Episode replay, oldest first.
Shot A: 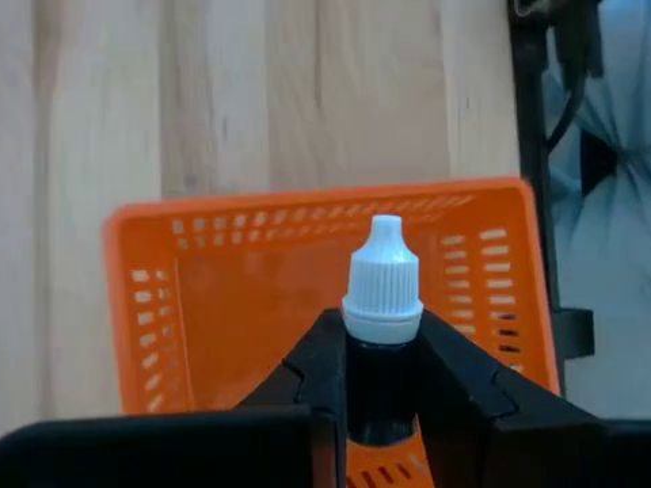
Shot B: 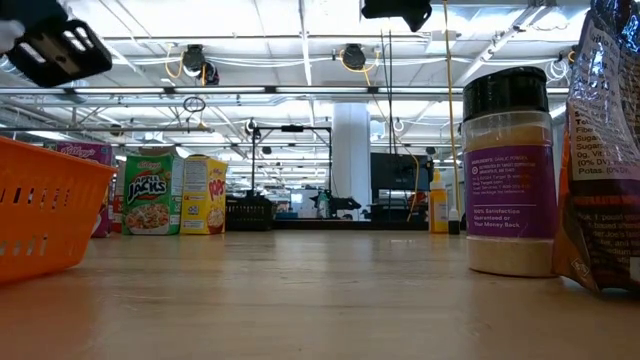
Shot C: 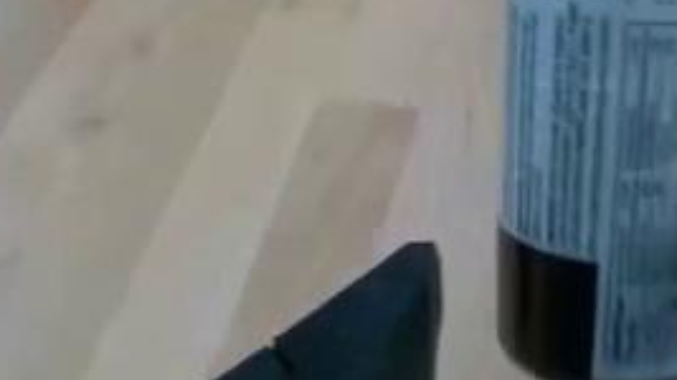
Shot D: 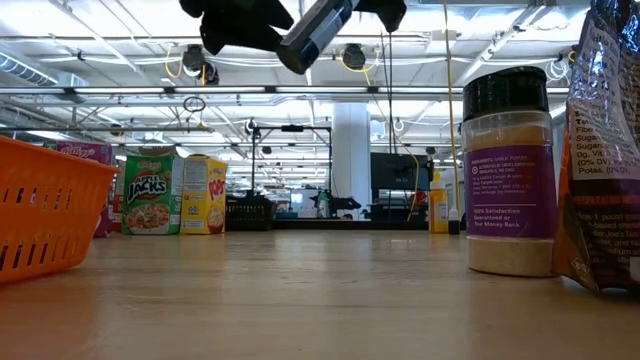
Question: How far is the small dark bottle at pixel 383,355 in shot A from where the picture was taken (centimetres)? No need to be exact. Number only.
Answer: 9

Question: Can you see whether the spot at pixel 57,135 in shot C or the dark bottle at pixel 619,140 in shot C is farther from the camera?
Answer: spot at pixel 57,135 in shot C

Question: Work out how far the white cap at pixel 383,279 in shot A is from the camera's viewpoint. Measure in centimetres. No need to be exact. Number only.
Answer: 9

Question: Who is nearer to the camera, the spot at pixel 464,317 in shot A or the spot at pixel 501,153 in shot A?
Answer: spot at pixel 464,317 in shot A

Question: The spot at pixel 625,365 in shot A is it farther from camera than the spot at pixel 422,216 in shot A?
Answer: Yes

